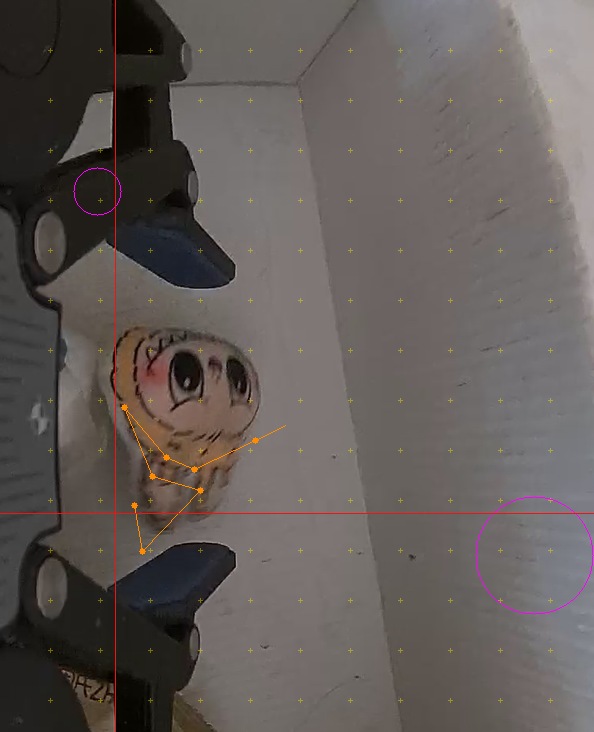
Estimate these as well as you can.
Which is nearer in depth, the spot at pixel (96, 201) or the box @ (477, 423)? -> the spot at pixel (96, 201)
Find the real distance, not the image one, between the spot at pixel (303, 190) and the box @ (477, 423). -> 11.3 cm
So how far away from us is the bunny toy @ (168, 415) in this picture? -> 15.3 cm
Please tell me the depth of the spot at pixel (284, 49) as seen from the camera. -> 18.8 cm
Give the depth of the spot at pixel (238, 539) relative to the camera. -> 18.6 cm
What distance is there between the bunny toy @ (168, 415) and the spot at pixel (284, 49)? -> 13.3 cm
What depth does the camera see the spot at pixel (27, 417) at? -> 5.9 cm
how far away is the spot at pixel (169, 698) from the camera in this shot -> 8.8 cm
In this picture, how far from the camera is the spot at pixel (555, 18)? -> 28.0 cm
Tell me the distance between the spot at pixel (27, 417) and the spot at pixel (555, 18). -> 35.4 cm
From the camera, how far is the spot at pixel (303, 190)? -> 21.0 cm
